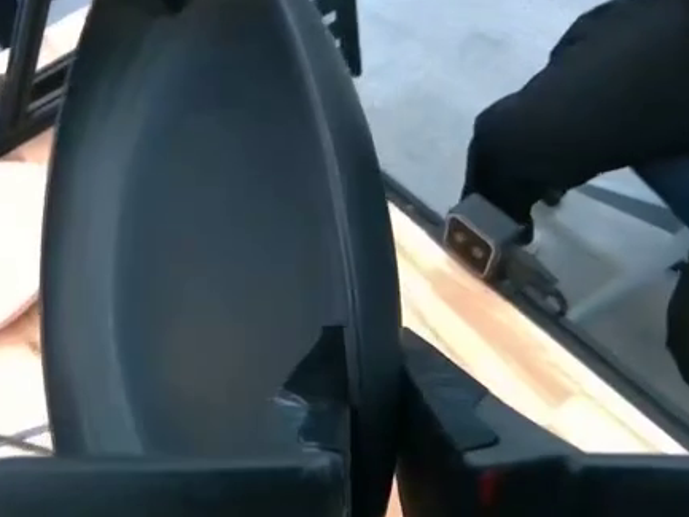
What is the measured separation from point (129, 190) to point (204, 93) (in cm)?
5.8

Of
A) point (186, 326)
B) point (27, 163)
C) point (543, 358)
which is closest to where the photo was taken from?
point (186, 326)

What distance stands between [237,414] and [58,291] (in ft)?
0.36

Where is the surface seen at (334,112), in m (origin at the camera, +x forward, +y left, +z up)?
(0.087, 0.002, 0.025)

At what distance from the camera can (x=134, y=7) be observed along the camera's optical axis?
0.17m

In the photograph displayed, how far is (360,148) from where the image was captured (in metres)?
0.09

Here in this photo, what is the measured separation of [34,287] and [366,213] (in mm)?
475

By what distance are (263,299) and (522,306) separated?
0.961ft

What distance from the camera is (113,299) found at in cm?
19.8

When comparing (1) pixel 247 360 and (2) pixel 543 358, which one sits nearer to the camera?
(1) pixel 247 360

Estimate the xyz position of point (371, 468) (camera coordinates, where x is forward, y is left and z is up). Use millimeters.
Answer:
(79, -4, -32)

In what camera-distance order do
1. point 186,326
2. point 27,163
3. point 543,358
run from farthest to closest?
1. point 27,163
2. point 543,358
3. point 186,326

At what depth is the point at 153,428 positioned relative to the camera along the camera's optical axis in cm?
18.1

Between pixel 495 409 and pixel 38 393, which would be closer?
pixel 495 409

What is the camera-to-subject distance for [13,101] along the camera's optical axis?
1.755 ft

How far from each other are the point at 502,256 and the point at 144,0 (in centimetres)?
28.9

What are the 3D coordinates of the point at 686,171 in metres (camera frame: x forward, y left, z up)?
(0.598, -0.389, 0.100)

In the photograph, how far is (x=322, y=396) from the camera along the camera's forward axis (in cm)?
7.3

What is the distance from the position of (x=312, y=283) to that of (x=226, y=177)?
4.7 cm

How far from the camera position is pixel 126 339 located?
7.65 inches

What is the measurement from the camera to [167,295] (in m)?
0.18

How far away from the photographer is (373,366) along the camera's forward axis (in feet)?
0.26

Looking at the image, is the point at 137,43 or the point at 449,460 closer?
the point at 449,460
